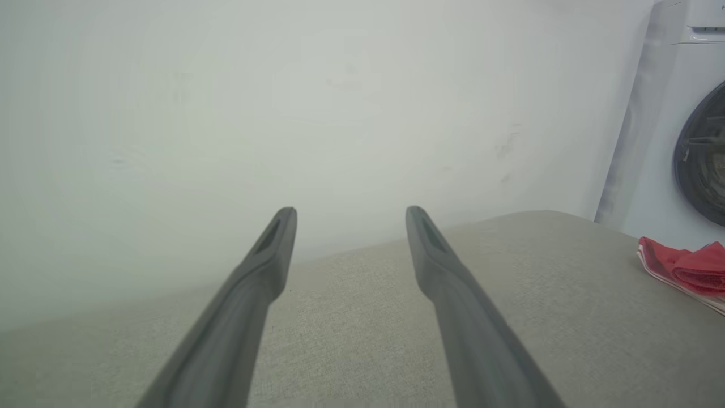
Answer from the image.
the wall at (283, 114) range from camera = 49 cm
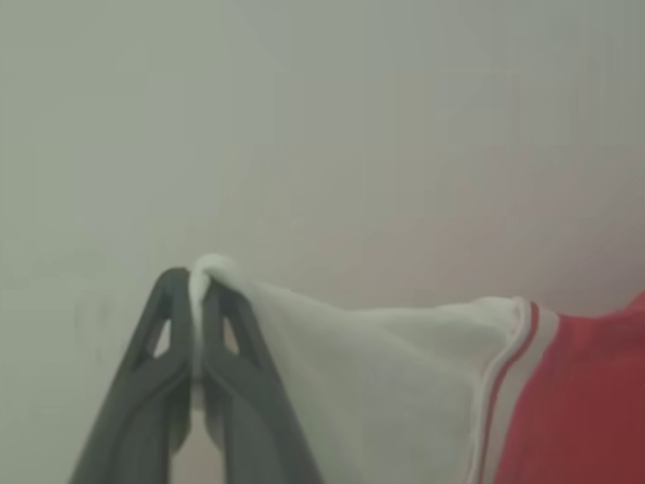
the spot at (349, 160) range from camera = 29 cm
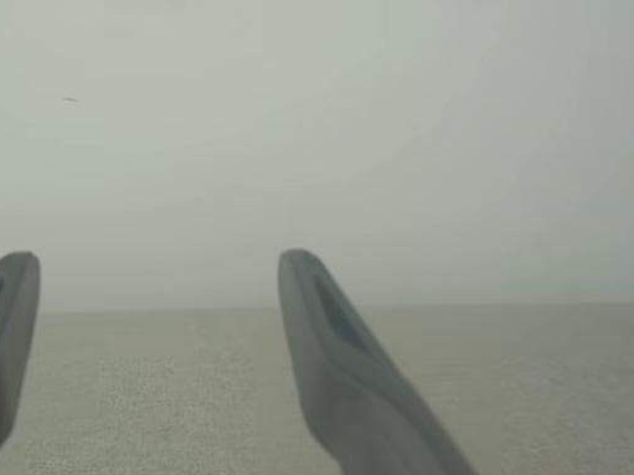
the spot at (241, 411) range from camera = 38 cm
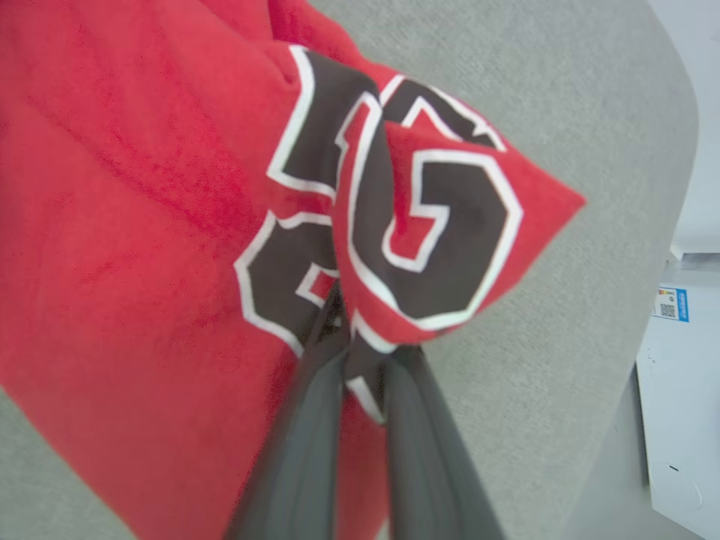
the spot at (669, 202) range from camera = 29 cm
